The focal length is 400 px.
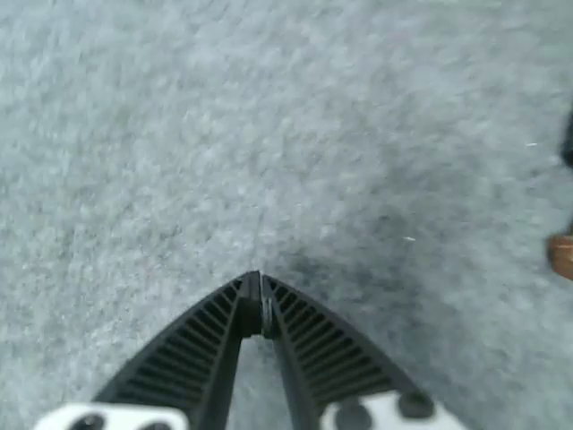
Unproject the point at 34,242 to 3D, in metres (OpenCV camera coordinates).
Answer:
(-0.110, 0.012, 0.178)

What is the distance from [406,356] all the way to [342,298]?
0.107 ft

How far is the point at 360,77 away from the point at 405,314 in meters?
0.118

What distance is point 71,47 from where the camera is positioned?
21.6cm

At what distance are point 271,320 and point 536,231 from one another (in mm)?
129

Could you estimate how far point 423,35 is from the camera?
215 millimetres

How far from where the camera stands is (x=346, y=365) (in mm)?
88

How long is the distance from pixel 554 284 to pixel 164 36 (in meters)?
0.222

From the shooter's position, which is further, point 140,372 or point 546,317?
point 546,317

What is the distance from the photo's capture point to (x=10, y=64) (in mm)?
213

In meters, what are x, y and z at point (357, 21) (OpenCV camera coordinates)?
(0.039, -0.105, 0.219)

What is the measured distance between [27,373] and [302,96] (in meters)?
0.169

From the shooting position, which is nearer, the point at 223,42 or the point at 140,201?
the point at 140,201

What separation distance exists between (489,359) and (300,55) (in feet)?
0.545

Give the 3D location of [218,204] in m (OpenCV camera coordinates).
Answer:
(-0.030, -0.005, 0.183)

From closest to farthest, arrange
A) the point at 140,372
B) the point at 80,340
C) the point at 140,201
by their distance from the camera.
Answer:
the point at 140,372
the point at 80,340
the point at 140,201

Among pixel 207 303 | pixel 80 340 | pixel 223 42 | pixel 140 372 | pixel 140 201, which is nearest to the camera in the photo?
pixel 140 372

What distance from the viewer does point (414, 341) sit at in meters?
0.161

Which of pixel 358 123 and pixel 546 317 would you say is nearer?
pixel 546 317

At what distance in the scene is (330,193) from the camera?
0.184 meters

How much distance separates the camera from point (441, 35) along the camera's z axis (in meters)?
0.215

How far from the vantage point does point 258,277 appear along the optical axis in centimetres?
12.9

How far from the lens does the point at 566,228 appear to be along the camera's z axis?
176 millimetres
